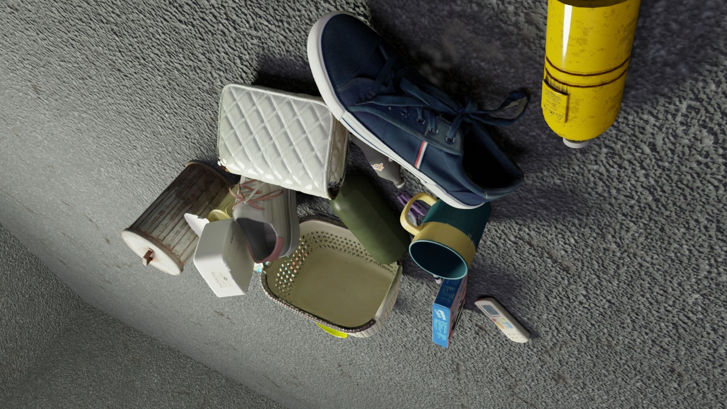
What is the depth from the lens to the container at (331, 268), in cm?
94.3
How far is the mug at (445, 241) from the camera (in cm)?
71.5
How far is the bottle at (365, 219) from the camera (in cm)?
81.5
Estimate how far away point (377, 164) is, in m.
0.705
